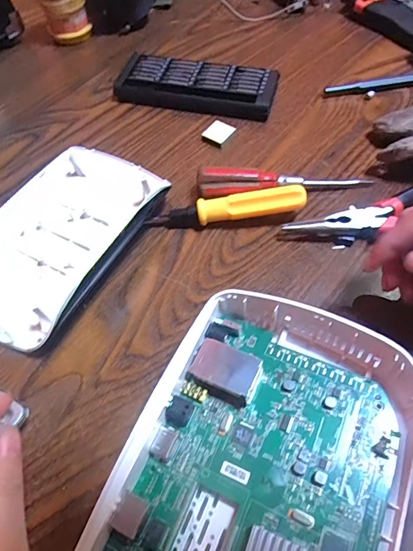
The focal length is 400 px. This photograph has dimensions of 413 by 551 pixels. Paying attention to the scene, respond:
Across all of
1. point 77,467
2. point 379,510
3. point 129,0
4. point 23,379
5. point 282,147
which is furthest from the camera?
point 129,0

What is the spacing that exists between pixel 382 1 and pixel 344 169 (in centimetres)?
24.0

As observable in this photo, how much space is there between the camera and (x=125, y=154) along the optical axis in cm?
36.1

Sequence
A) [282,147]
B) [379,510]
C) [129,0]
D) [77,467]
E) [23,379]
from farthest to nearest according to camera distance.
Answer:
1. [129,0]
2. [282,147]
3. [23,379]
4. [77,467]
5. [379,510]

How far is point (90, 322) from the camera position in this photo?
27.4 centimetres

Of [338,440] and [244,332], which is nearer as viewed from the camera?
[338,440]

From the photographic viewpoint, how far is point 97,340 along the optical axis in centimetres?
26.8

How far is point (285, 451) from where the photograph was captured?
0.703 feet

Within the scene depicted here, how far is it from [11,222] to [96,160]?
0.089 metres

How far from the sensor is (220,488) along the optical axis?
20.8 cm

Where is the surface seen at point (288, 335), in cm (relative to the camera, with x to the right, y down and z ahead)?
(5.3, 3.9, 25.6)

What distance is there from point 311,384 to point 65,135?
31.0 cm

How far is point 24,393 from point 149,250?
0.130m

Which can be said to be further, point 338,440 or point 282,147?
point 282,147

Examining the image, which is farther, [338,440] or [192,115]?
[192,115]

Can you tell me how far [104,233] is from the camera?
0.998 feet

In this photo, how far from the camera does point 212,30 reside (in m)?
0.461

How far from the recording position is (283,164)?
13.84 inches

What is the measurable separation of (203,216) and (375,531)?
21.9cm

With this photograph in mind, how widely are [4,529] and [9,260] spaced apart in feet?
0.648

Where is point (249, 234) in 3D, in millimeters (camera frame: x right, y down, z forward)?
(34, -32, 309)

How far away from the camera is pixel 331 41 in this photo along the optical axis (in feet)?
1.437

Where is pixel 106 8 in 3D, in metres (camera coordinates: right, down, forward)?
(-0.112, -0.300, 0.445)
